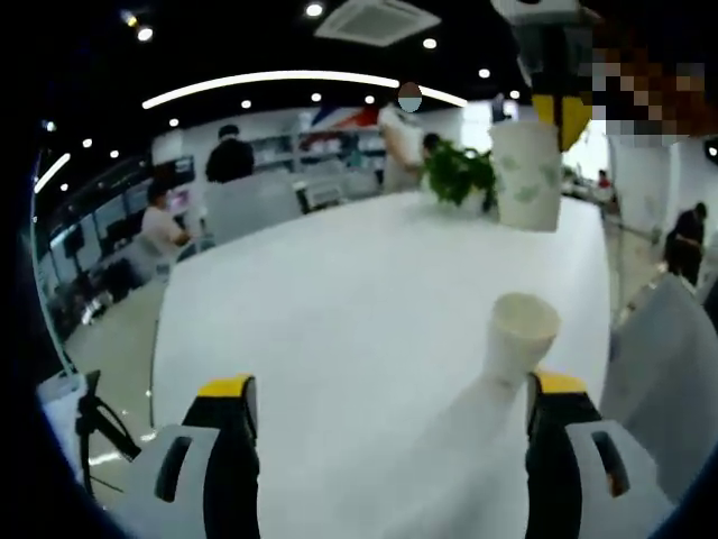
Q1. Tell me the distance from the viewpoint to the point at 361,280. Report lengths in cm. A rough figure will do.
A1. 50 centimeters

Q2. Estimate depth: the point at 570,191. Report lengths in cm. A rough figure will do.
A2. 230 centimeters

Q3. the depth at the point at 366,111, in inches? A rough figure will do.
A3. 205 inches

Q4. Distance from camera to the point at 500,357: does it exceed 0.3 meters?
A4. No

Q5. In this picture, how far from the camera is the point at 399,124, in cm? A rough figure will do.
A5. 149 centimeters

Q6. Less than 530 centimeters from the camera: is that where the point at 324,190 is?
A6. Yes

